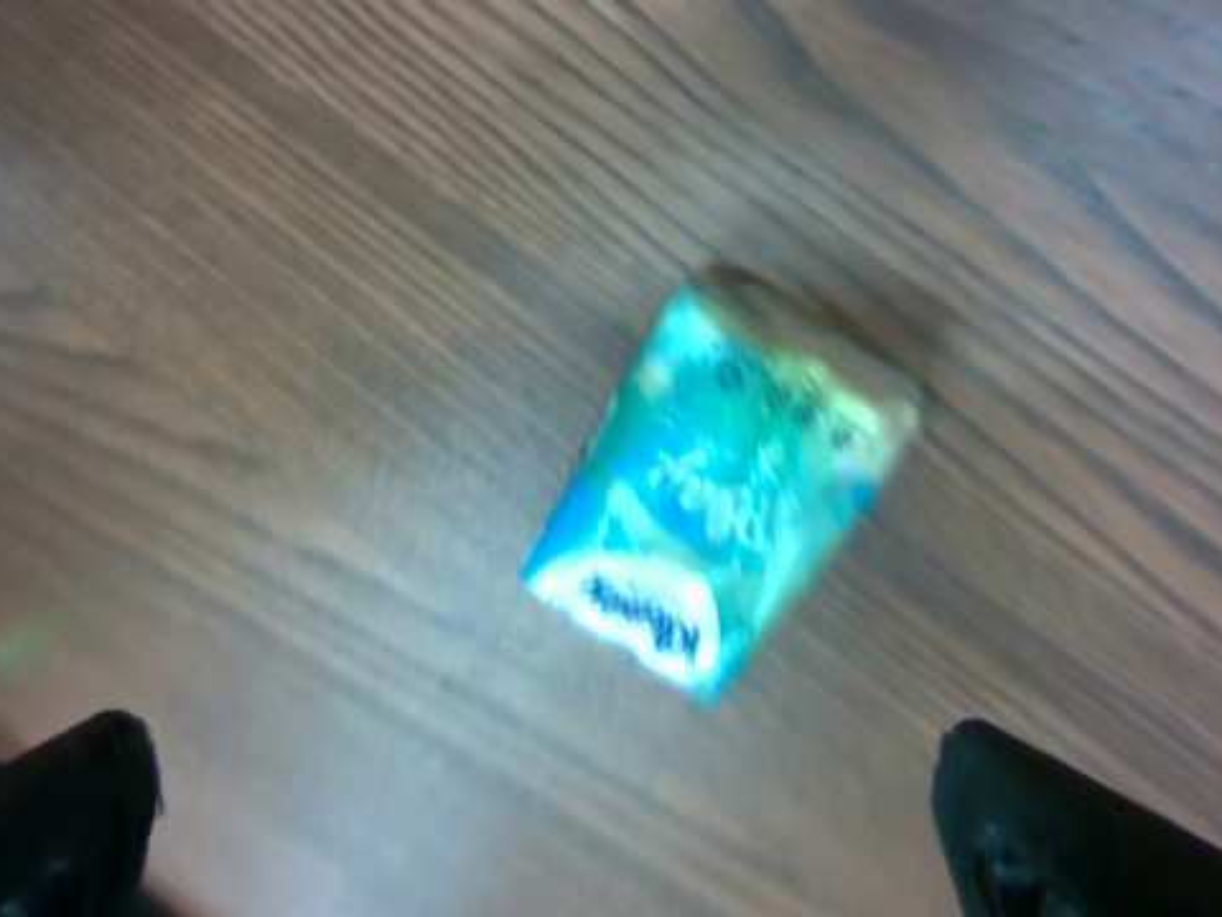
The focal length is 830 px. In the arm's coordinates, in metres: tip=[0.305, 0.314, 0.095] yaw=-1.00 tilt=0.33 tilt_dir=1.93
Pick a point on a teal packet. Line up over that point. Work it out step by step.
Teal packet: at (757, 429)
Spot straight below the gripper: (667, 516)
Offset right in the image ≈ 0.015 m
Offset up in the image ≈ 0.019 m
Image right, in the arm's axes = (cos(yaw), sin(yaw)) = (cos(-1.00), sin(-1.00)) = (0.540, -0.841)
Image up, in the arm's axes = (-sin(yaw), cos(yaw)) = (0.841, 0.540)
Move = offset right · image right + offset up · image up = 0.015 · (0.540, -0.841) + 0.019 · (0.841, 0.540) = (0.024, -0.002) m
Target = tip + move = (0.305, 0.314) + (0.024, -0.002) = (0.329, 0.312) m
Length of the move = √(0.024² + (-0.002)²) = 0.024 m
Lined up already (within 0.02 m)? 0.024 ≥ 0.02, so no
